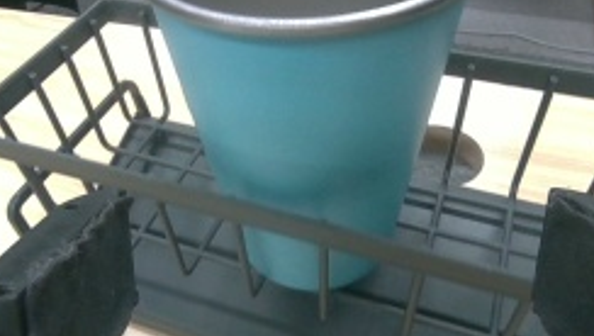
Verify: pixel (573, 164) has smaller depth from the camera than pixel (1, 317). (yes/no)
No.
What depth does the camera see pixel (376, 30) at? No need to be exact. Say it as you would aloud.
Ten centimetres.
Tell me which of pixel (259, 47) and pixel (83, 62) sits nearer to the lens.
Pixel (259, 47).
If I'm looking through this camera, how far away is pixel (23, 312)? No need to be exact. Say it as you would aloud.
Six centimetres.
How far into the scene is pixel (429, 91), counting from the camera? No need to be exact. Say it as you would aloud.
Thirteen centimetres.
